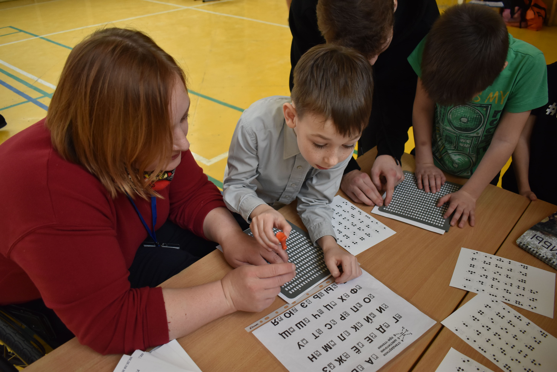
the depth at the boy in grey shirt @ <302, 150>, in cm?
107
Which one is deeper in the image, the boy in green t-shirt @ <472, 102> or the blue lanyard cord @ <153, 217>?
boy in green t-shirt
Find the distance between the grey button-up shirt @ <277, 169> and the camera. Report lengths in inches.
47
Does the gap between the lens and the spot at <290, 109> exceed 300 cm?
nope
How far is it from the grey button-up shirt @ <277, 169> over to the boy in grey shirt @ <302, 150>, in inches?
6
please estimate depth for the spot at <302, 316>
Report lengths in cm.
91
